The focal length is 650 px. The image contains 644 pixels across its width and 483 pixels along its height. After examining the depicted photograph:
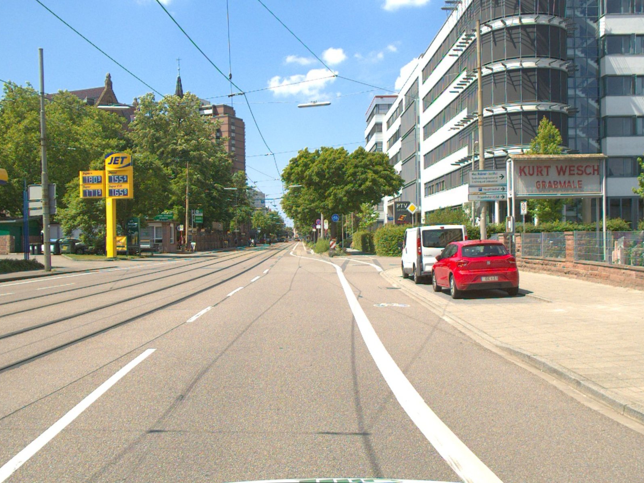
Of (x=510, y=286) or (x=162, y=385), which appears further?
(x=510, y=286)

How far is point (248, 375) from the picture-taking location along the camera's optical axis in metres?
7.36

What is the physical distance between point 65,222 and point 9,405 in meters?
55.7

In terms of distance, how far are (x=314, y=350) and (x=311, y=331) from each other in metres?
1.90

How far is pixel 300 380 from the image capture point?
710 cm

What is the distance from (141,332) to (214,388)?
14.6ft

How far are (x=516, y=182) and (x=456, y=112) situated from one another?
31751 mm

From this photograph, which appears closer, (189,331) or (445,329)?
(189,331)

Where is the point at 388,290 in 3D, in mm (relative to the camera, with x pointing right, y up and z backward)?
(2108, -1477, -20659)

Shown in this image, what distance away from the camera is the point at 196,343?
31.6 feet

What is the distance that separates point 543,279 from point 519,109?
31875 millimetres

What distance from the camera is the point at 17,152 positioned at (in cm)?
6979

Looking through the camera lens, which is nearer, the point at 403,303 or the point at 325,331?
the point at 325,331

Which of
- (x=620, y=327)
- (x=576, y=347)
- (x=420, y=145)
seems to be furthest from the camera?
(x=420, y=145)

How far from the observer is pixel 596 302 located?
45.3 feet

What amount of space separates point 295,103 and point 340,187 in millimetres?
20571

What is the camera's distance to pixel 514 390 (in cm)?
675

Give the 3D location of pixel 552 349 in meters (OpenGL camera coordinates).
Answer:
(3.09, -1.38, -8.74)

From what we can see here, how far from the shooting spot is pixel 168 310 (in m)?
14.3

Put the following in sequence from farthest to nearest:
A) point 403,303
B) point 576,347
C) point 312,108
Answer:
point 312,108, point 403,303, point 576,347

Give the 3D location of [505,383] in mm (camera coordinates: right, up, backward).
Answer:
(1984, -1468, -7062)

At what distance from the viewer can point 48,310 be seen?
1496cm

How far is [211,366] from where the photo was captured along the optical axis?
7.94m
